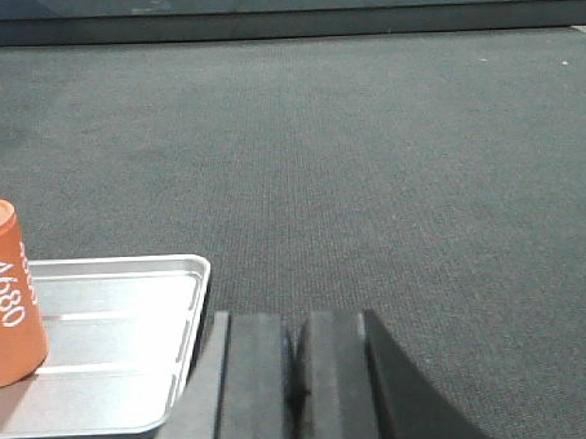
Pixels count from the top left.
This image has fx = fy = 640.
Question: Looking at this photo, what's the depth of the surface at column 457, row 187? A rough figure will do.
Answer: Approx. 0.49 m.

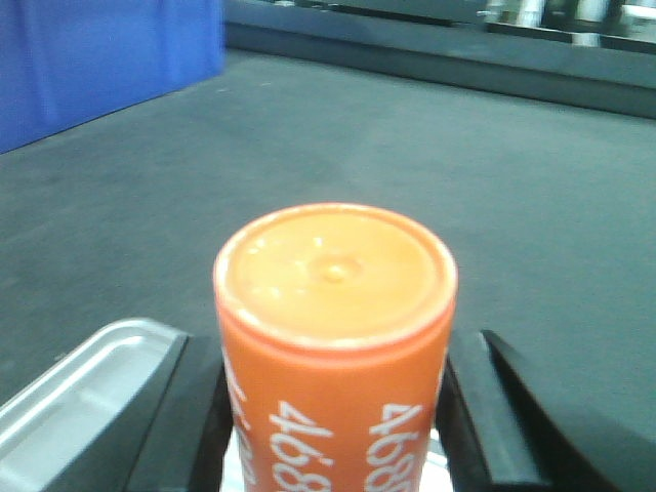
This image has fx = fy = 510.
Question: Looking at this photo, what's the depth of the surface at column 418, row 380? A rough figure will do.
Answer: Approx. 0.07 m.

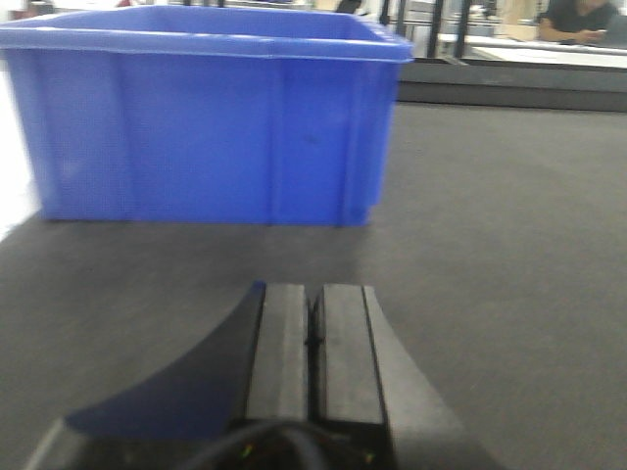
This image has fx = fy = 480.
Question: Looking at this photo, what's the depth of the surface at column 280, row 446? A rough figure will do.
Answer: Approx. 0.06 m.

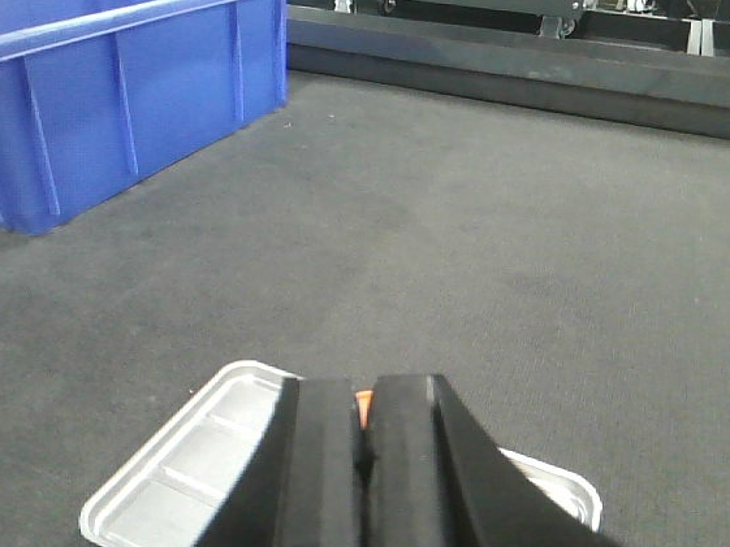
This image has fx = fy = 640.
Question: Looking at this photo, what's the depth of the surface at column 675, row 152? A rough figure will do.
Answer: Approx. 0.79 m.

